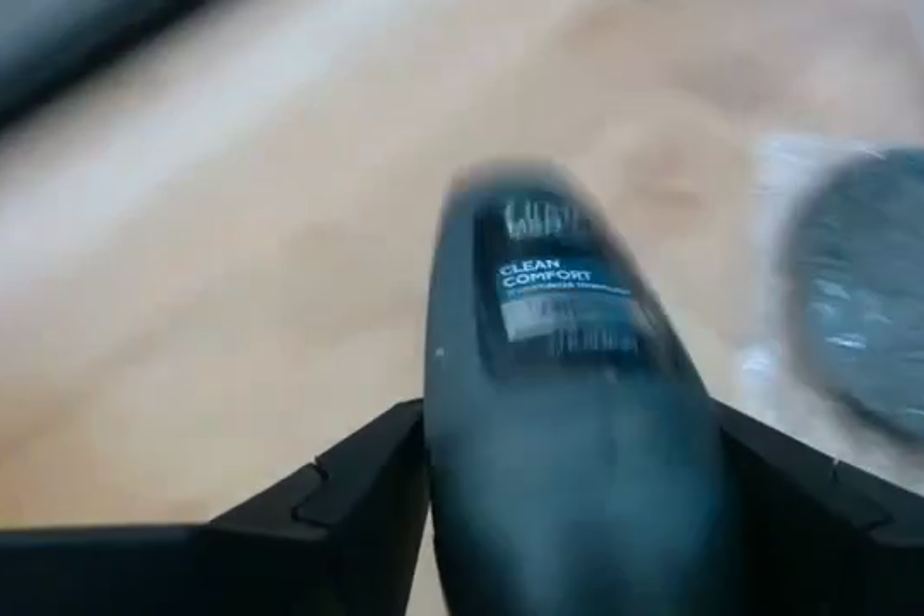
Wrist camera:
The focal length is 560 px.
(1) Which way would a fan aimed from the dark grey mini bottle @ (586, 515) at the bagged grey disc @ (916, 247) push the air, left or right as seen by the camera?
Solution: Right.
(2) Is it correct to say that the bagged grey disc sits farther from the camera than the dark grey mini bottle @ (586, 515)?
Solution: Yes.
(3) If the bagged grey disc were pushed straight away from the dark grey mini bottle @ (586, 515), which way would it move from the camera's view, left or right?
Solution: Right.
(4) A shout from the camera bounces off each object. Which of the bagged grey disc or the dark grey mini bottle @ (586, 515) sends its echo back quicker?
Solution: The dark grey mini bottle.
